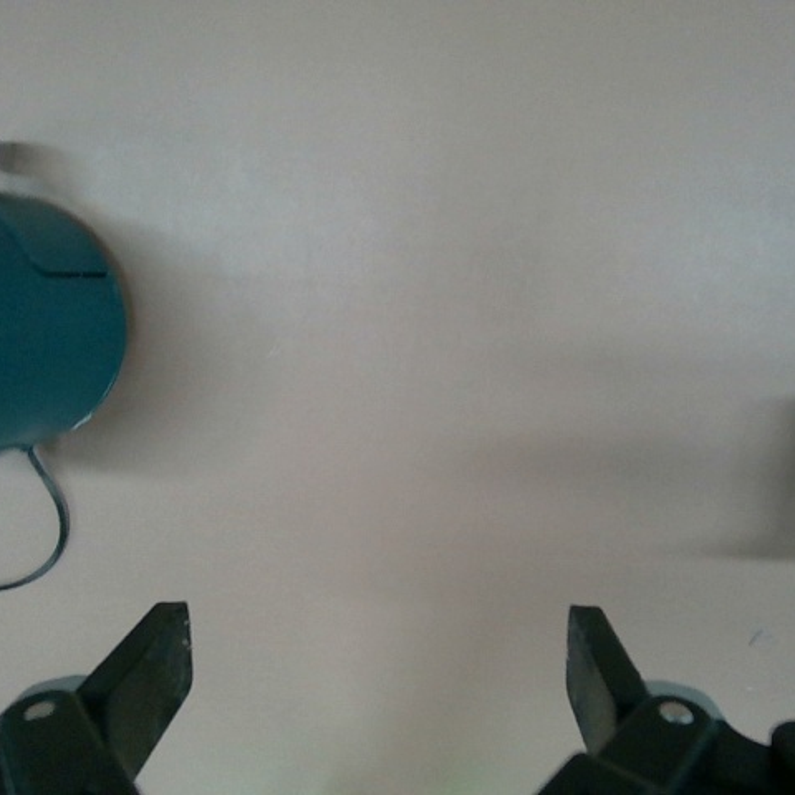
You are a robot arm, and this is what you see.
Input: how far is the big dark teal container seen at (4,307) in front of gripper along the direction its pointing
Use centimetres.
Output: 28.1
Input: Does reaching the big dark teal container mean moving the hand left or right?
Output: left
Input: wrist view, fingers at the big dark teal container, up or down?
Output: up
